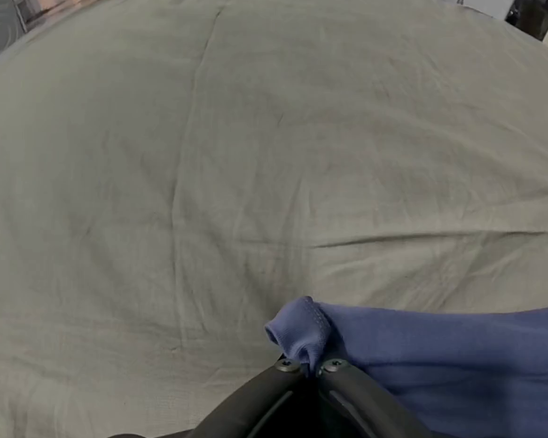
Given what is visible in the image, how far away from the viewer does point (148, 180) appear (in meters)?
0.154

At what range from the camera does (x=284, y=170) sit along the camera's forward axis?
0.524 ft

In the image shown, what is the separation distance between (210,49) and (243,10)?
0.123 m

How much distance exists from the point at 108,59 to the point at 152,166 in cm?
17.2

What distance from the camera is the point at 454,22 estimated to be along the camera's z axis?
0.324 m

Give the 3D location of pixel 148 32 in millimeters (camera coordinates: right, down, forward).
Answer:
(-150, -211, 239)

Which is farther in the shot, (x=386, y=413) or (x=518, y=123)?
(x=518, y=123)

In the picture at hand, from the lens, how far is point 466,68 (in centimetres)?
21.0

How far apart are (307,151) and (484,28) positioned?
1.953 feet

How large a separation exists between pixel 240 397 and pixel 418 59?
0.293m

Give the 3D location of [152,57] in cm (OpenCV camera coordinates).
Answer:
(-11.4, -14.4, 20.0)

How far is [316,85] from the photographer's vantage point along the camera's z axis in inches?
6.58

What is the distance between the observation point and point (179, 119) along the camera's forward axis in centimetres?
15.9

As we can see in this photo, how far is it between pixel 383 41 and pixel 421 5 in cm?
31.4

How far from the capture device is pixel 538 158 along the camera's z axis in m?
0.146

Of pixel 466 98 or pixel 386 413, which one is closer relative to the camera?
pixel 386 413

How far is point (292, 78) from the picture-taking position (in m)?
0.172

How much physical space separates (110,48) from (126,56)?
5.6 centimetres

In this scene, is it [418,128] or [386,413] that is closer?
[386,413]

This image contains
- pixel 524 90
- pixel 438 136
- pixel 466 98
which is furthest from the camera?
pixel 524 90

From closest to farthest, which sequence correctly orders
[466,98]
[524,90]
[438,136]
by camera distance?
[438,136] < [466,98] < [524,90]

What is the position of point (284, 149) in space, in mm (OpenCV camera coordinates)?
(6, -43, 161)

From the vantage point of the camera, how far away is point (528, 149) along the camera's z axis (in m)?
0.150
